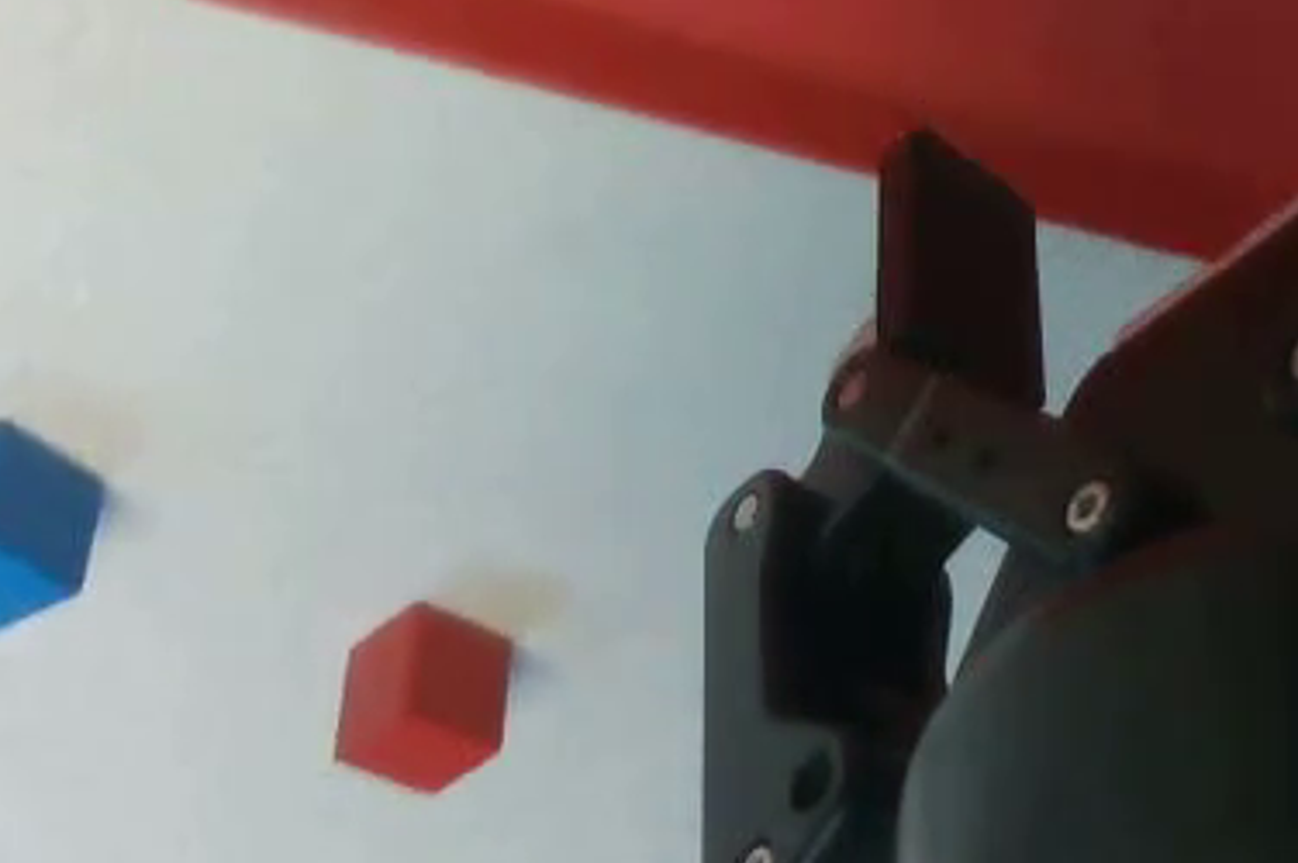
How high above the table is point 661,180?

0 cm.

